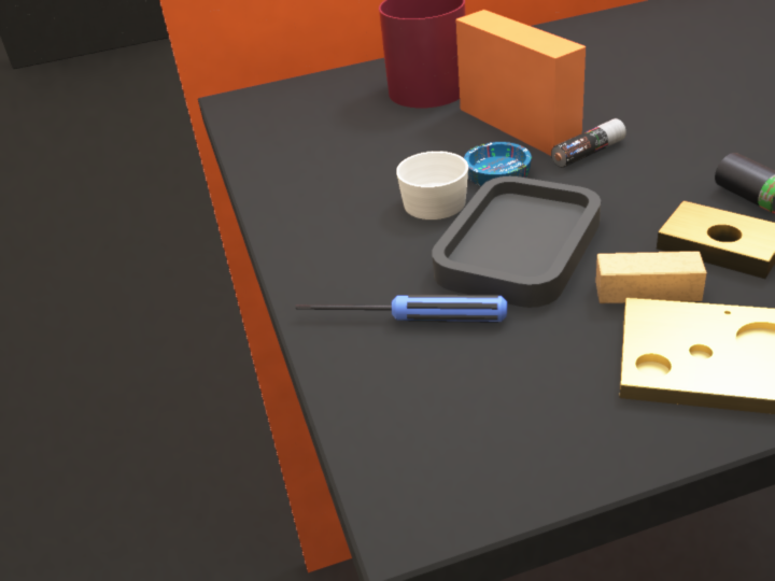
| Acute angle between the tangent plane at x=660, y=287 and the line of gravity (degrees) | 0 |
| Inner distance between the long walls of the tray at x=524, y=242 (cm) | 7 |
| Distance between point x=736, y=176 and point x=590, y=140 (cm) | 12 |
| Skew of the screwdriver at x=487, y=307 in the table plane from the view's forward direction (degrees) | 78 |
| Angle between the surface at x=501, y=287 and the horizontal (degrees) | 90 |
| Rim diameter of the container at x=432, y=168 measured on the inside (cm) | 5 |
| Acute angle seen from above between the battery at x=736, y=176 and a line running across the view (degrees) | 61 |
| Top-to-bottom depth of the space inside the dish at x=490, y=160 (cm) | 1 |
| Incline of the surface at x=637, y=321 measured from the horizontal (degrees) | 0 |
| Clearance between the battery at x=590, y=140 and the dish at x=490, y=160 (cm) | 2 |
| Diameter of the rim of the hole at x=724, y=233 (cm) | 2 |
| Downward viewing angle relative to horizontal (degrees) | 37 |
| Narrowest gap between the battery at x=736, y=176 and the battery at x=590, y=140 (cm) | 9 |
